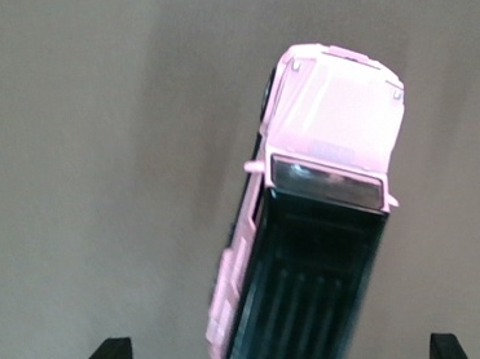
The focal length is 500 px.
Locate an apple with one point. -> Not in the image
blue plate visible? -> No
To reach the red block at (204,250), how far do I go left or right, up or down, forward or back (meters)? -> No red block in view
